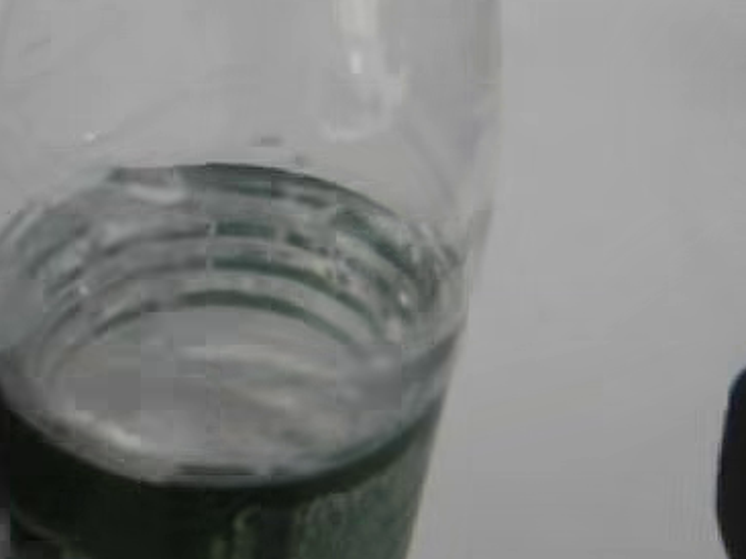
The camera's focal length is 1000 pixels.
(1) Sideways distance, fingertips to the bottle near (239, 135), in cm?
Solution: left by 3.5
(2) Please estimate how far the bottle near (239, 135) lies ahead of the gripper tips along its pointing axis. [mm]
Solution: 205
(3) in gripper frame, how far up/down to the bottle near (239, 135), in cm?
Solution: down by 3.7
